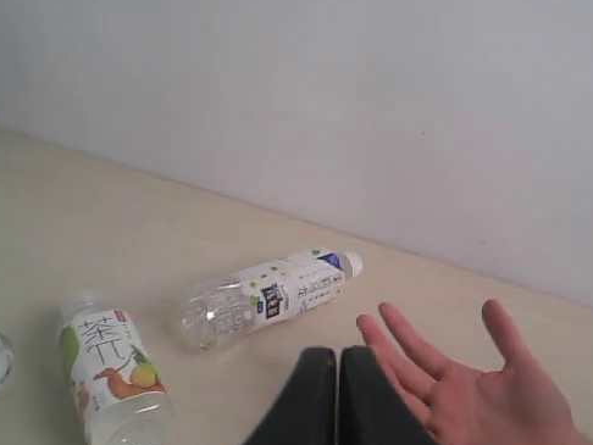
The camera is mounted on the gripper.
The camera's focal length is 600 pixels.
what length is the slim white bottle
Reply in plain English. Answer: The actual length of the slim white bottle is close to 21.5 cm.
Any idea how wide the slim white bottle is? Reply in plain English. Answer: A grasp on the slim white bottle requires a jaw opening of about 6.1 cm.
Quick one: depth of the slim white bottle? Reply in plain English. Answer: Along the camera's viewing axis, the slim white bottle is 58.4 cm out.
